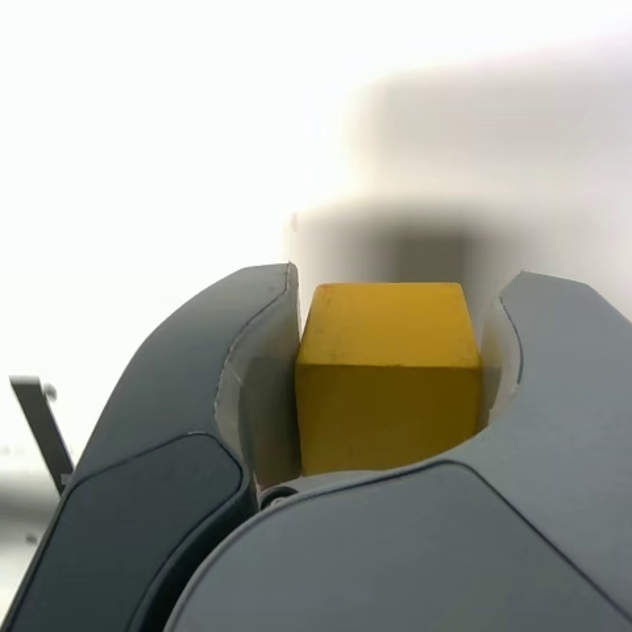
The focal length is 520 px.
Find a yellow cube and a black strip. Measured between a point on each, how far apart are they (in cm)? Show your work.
Yellow cube: pixel (389, 365), depth ≈ 10.6 cm
Black strip: pixel (26, 387), depth ≈ 30.7 cm
Gap across the image ≈ 18.5 cm
Depth gap = 30.7 - 10.6 = 20.1 cm
Straight-line distance = √(gap across the image² + depth gap²) = √(18.5² + 20.1²) = 27.3 cm
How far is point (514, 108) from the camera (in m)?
0.202
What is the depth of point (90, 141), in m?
0.229
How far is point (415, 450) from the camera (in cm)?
11.5
